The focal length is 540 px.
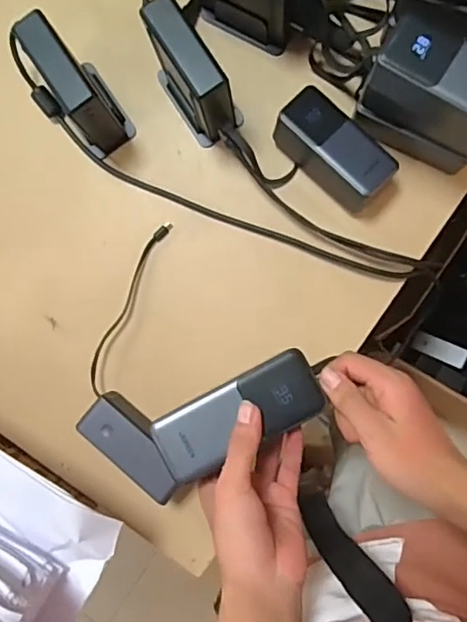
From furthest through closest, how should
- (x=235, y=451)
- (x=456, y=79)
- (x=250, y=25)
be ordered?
1. (x=250, y=25)
2. (x=456, y=79)
3. (x=235, y=451)

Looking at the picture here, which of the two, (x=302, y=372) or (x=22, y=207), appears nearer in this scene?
(x=302, y=372)

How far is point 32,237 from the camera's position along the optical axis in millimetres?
635

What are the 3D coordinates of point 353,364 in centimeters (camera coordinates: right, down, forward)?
(9.1, 4.1, 41.1)

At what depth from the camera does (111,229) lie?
624 mm

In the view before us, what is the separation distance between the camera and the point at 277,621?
34.6cm

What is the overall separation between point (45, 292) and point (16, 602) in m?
0.343

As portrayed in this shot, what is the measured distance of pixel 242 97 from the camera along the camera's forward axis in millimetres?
630

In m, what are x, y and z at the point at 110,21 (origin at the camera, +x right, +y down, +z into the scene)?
(-0.143, -0.337, 0.633)

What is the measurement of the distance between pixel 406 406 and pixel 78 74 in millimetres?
431

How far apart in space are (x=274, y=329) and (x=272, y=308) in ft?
0.084

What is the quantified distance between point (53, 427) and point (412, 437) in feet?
1.376

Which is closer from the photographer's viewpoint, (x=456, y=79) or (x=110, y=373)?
(x=456, y=79)

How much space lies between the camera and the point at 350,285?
621 millimetres

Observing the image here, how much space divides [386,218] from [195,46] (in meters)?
0.269

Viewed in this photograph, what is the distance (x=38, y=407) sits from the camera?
62.6 cm

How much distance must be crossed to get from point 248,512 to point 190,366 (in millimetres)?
302

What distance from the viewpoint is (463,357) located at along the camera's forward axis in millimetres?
1208

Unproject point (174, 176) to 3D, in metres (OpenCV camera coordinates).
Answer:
(-0.069, -0.155, 0.622)

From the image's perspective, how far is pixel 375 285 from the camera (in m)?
0.613

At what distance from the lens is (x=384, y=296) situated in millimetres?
610

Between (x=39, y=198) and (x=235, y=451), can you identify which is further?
(x=39, y=198)

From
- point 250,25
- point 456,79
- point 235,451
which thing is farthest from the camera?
point 250,25
